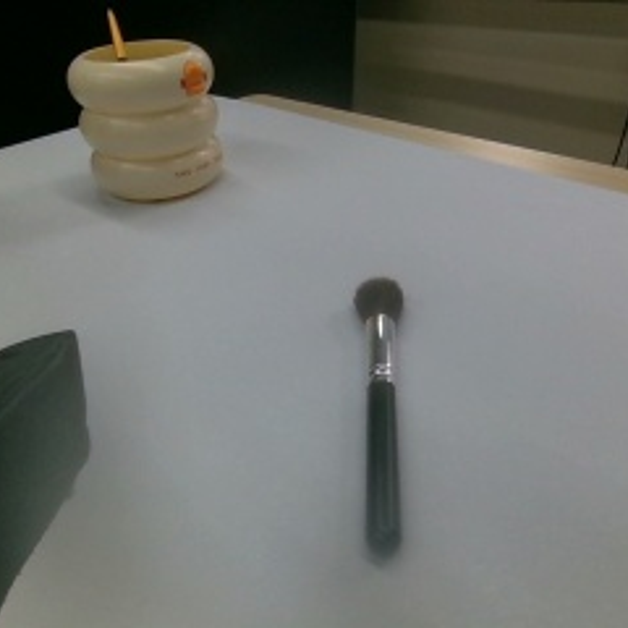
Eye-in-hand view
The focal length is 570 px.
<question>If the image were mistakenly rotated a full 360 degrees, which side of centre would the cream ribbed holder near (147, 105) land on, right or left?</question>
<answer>left</answer>
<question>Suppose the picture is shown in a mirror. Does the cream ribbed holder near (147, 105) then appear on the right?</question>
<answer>yes</answer>
